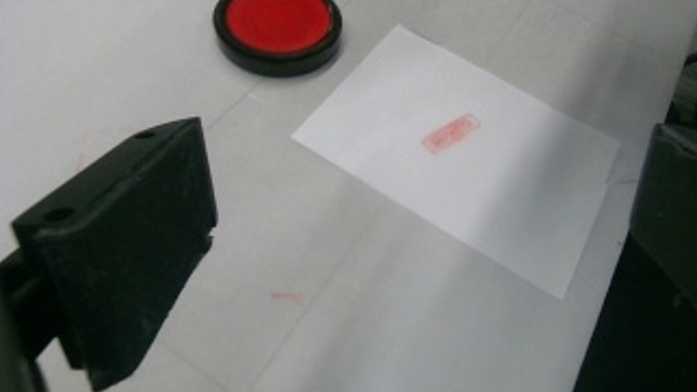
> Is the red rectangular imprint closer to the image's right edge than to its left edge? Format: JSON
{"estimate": "yes"}
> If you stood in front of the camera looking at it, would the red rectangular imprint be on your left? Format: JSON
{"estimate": "yes"}
